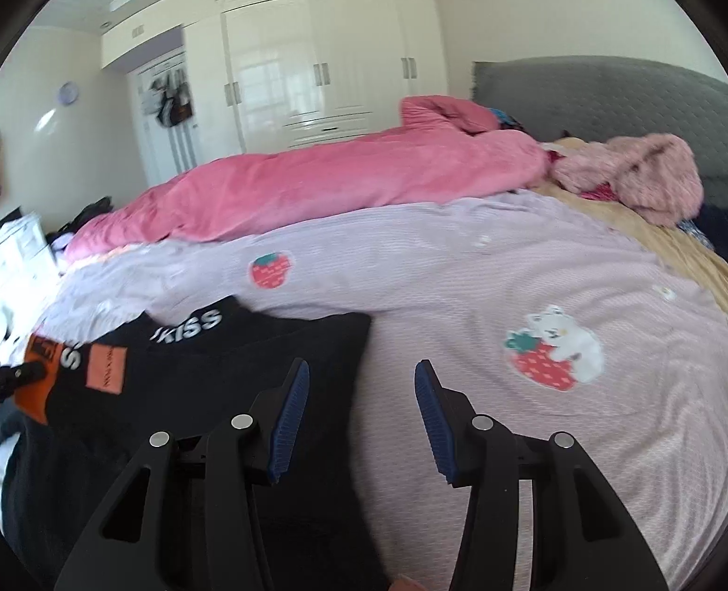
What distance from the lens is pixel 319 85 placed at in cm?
201.2

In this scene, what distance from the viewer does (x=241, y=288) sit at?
329 mm

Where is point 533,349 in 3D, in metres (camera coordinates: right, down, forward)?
(0.138, 0.044, 0.202)

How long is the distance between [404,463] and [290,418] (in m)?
0.093

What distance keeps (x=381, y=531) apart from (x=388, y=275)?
0.242 m

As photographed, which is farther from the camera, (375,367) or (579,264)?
(579,264)

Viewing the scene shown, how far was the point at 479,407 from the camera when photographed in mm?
168

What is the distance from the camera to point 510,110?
1258 mm

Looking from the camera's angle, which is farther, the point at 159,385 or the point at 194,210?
the point at 194,210

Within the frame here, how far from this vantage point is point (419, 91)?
85.31 inches

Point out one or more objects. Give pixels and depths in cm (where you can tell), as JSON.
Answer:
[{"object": "fluffy pink garment", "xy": [645, 180]}, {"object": "cuff", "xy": [37, 391]}, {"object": "sweatshirt", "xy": [233, 372], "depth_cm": 20.8}, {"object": "grey headboard", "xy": [599, 101]}]

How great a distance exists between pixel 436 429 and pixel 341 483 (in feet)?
0.272

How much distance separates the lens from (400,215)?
1.397 ft

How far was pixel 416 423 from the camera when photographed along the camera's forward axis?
16.6 centimetres

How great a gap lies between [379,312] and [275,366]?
105 millimetres

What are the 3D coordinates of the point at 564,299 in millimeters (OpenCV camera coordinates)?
(203, 4, 240)

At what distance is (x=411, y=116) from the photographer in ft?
3.111

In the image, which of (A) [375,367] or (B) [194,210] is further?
(B) [194,210]
